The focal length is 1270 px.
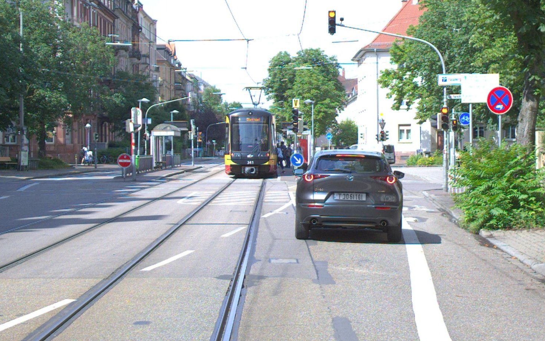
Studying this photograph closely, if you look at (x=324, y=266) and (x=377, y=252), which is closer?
(x=324, y=266)

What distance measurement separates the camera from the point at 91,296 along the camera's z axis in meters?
13.2

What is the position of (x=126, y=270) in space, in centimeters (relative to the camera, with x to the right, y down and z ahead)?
(-182, 125, 1586)

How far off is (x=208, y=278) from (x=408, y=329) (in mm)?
4515

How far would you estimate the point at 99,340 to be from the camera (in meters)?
10.1

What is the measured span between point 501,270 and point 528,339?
20.9ft

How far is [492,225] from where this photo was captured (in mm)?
24560

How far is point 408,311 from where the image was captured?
12.2 m

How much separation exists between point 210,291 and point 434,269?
13.6 feet

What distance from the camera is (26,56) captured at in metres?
73.3

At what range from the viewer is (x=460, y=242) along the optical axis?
73.1 feet

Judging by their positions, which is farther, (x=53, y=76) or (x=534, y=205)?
(x=53, y=76)

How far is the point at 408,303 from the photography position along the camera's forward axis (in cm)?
1279

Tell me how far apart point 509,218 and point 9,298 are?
44.1ft

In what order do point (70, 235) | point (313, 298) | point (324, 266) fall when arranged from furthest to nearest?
1. point (70, 235)
2. point (324, 266)
3. point (313, 298)

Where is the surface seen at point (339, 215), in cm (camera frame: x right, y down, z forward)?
(107, 72, 2043)

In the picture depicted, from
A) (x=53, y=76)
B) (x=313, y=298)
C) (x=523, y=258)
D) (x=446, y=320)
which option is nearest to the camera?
(x=446, y=320)

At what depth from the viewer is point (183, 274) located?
15.3 m

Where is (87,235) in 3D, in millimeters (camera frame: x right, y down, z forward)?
(-3272, 1140, 22487)

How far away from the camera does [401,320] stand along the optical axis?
1157 cm

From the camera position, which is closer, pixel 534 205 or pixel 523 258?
pixel 523 258

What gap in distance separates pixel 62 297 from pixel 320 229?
860 cm

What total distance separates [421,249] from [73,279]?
7003mm
